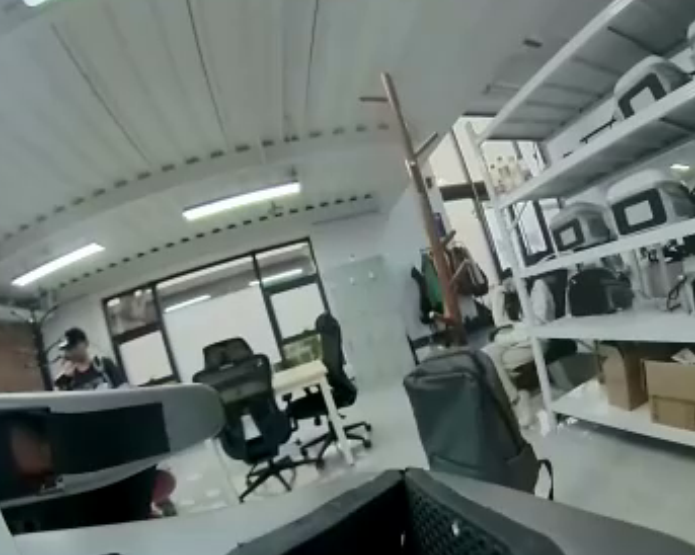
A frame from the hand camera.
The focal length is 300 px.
From where the picture was taken, the point at (627,343) is about 0.94 metres away.
Looking through the camera, the point at (535,333) is about 1.37 metres away.
Given the point at (483,308) and the point at (232,73), the farther one from the lens is the point at (483,308).
The range from the camera to the point at (217,235) is 4.28 metres.
In camera coordinates, the point at (311,406) has a depth of 2.11 metres.
The direct distance between the point at (535,333) and the point at (177,389) works out to 1.65 metres.
The real-world distance between the point at (217,235) and the point at (311,406) is approximately 3.06 metres.
